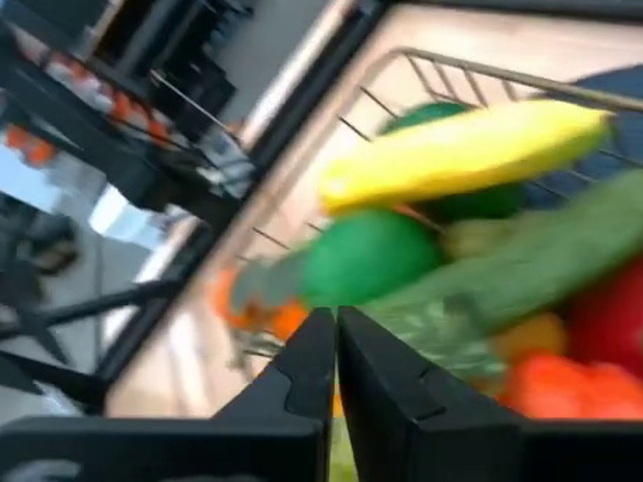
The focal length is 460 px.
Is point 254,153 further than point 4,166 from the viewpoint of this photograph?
No

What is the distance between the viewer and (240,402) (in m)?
0.060

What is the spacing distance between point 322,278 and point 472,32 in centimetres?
35.9

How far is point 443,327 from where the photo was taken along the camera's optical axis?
0.172m

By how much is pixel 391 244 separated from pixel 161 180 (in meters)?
0.415

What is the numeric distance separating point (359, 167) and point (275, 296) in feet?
0.279

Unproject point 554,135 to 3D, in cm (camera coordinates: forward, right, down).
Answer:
(18.6, 9.1, -4.2)

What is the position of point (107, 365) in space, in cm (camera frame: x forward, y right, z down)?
(71.2, -35.2, 20.3)

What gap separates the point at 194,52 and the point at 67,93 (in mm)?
3792

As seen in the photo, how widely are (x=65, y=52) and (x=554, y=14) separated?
412.4 centimetres

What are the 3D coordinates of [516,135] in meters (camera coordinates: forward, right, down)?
(0.192, 0.079, -0.043)

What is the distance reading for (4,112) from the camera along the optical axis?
214.7 centimetres

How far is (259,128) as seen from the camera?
0.701 meters

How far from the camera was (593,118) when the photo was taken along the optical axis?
185 millimetres

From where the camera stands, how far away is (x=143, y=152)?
1.807 feet

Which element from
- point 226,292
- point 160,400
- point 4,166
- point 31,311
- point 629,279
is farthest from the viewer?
point 4,166

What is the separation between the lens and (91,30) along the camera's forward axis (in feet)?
11.850

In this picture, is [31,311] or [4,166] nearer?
[31,311]

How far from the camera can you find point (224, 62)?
12.922 ft

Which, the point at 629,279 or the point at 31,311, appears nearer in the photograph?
the point at 629,279

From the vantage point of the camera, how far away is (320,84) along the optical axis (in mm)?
610

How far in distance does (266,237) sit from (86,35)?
397.9 cm

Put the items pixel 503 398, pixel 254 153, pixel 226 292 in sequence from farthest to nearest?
1. pixel 254 153
2. pixel 226 292
3. pixel 503 398
